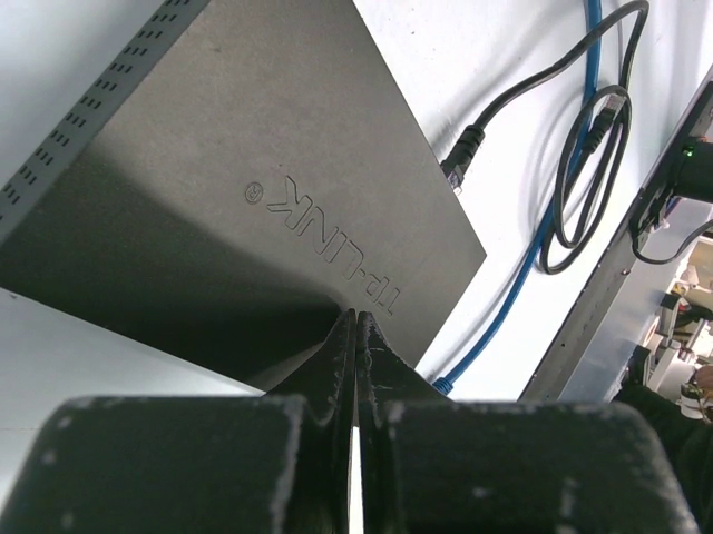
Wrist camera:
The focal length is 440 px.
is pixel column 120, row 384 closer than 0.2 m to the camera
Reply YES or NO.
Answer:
YES
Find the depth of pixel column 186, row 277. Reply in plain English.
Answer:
Close to 0.101 m.
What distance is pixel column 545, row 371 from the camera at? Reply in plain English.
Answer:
Looks like 0.433 m.
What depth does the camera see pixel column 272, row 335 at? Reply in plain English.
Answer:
Roughly 0.126 m.
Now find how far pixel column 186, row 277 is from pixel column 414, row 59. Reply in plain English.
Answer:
approx 0.120 m
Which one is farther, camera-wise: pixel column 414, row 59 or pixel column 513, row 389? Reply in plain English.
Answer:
Pixel column 513, row 389 is deeper.
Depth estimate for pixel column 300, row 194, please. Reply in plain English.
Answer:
I'd estimate 0.115 m.
